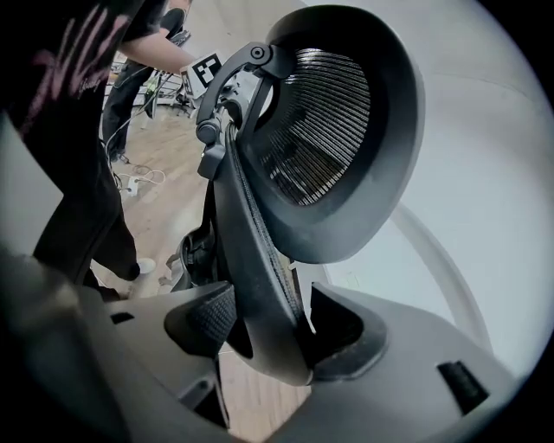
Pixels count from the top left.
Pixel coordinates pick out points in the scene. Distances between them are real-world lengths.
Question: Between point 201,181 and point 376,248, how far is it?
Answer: 2.2 m

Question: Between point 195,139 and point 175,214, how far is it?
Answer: 2.1 m

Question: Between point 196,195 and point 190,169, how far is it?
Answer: 0.5 m

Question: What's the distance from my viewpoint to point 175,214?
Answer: 1.1 m

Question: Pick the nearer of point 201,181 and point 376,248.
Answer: point 376,248

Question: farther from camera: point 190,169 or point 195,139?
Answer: point 195,139

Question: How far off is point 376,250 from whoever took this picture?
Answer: 1.1 m

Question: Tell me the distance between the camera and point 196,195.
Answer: 1.4 m

